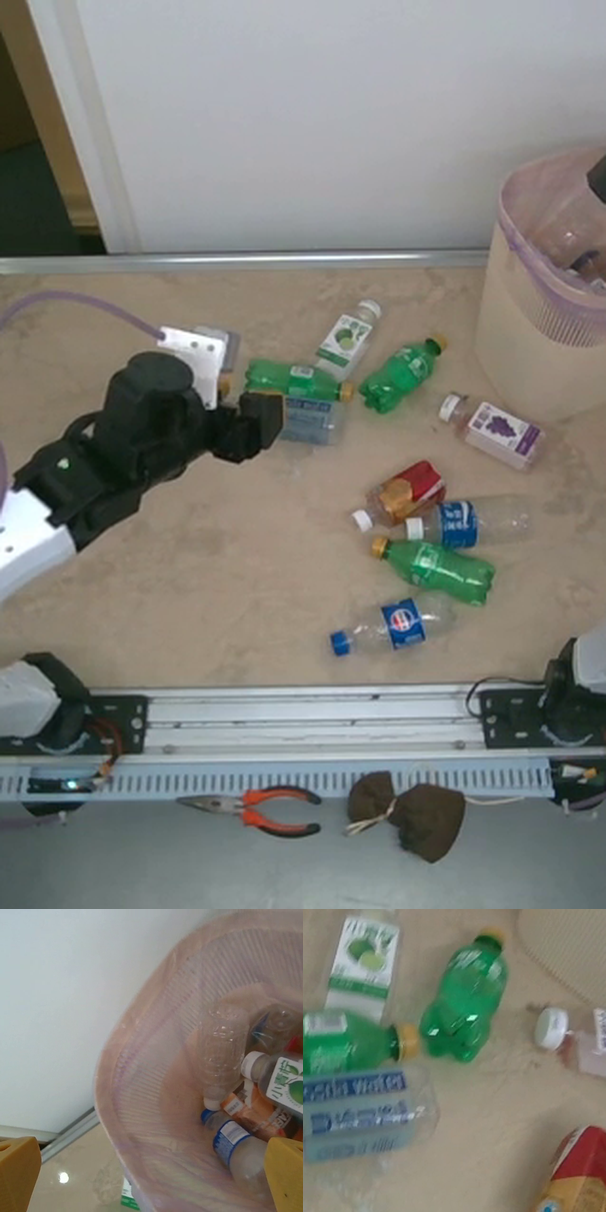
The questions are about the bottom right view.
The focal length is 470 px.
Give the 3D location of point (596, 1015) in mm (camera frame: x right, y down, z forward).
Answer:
(141, -45, 468)

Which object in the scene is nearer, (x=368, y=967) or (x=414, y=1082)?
(x=414, y=1082)

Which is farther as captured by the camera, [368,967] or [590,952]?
[590,952]

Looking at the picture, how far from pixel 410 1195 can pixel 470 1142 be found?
6.9 centimetres

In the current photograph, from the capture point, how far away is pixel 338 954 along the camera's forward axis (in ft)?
1.374

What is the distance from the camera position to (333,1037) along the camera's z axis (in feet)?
1.146

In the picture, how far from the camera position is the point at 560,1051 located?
0.485 m

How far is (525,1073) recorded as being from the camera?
1.511 feet

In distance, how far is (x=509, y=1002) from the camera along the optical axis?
0.503 meters

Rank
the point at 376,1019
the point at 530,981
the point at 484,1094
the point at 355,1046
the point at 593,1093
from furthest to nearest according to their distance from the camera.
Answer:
the point at 530,981
the point at 593,1093
the point at 484,1094
the point at 376,1019
the point at 355,1046

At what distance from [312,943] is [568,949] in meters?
0.271

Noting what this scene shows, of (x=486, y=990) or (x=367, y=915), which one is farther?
(x=367, y=915)

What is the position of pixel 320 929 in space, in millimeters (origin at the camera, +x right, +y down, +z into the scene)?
(-141, -138, 482)

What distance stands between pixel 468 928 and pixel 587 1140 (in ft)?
0.957

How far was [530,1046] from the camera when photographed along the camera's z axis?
480 mm

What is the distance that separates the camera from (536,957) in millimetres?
545

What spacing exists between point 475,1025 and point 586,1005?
18.5 cm

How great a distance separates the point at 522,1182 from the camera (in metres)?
0.400

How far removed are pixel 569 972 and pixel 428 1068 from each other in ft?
0.679

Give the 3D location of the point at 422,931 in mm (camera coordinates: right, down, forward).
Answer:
(-36, -147, 524)

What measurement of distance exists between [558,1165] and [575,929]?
0.249m

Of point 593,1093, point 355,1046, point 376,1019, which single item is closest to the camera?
point 355,1046

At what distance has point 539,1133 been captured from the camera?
43.0 centimetres
